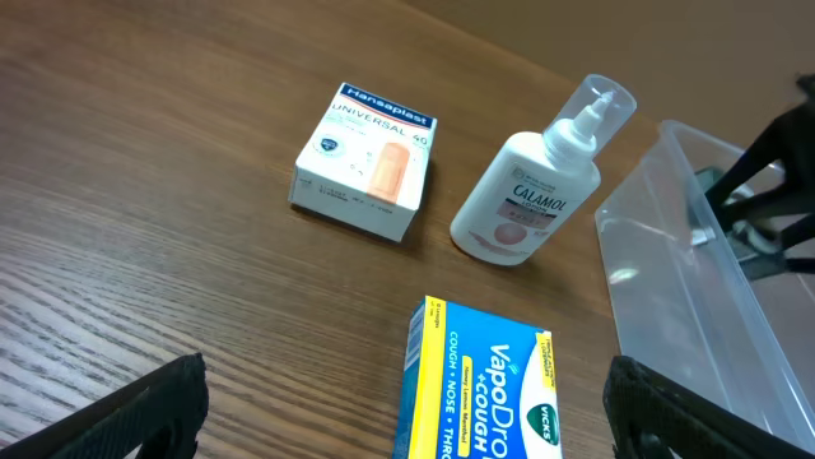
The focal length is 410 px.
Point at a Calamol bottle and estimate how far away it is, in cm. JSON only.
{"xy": [539, 180], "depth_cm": 23.9}
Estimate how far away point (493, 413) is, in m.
0.199
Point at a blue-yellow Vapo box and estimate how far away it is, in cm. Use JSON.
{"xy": [479, 395], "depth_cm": 20.2}
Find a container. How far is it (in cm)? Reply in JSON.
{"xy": [711, 327], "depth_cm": 22.5}
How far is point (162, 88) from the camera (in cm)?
30.6
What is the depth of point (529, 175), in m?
0.238
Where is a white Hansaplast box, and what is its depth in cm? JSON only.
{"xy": [361, 166], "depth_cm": 26.3}
